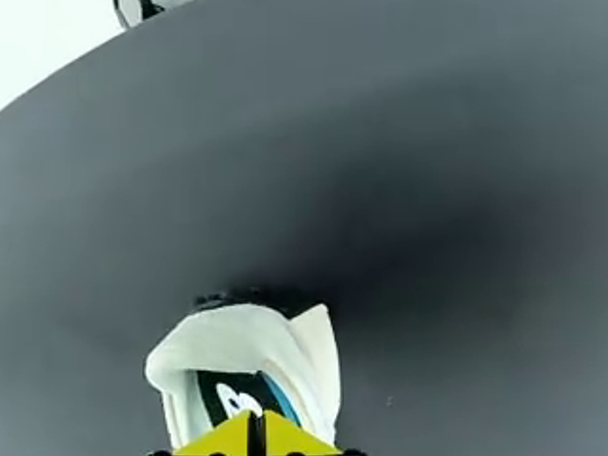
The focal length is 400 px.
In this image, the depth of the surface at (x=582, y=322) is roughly 22.2 cm.
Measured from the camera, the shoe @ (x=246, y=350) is 16.1 cm away.
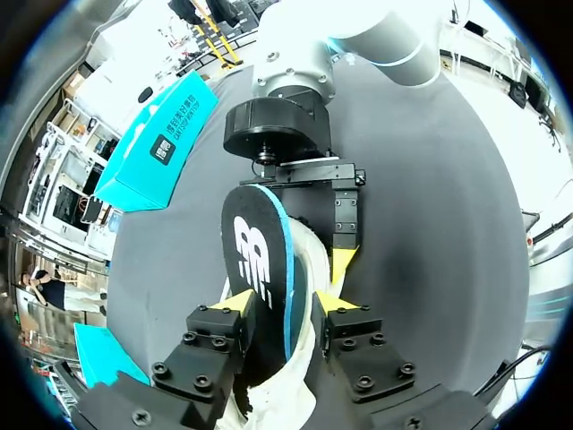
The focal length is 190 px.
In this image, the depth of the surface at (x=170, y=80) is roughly 174.4 cm.
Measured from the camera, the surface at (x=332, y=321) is 7.4 cm away.
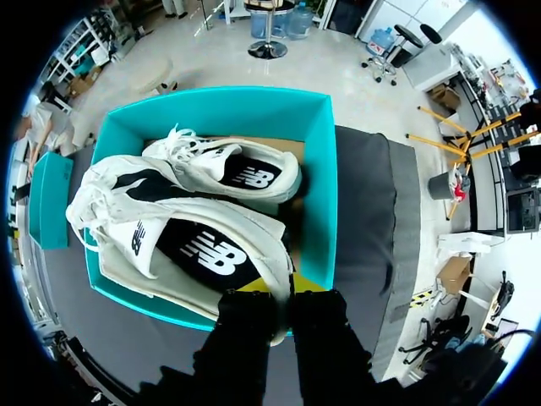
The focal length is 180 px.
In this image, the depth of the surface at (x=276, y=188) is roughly 20.5 cm.
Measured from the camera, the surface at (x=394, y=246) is 33.8 cm away.
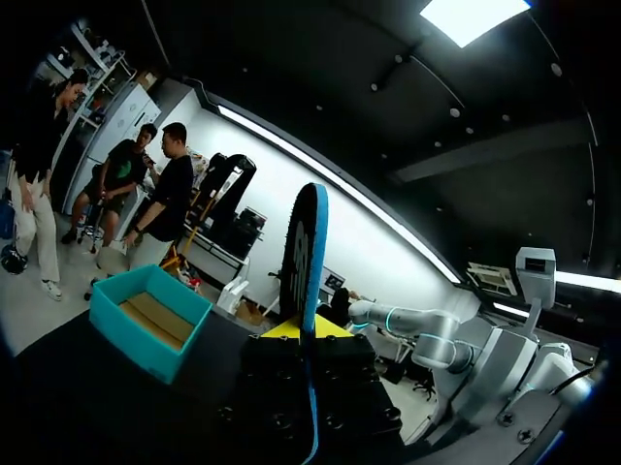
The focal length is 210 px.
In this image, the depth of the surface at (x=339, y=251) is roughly 341.6 cm.
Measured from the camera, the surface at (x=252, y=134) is 306.8 cm away.
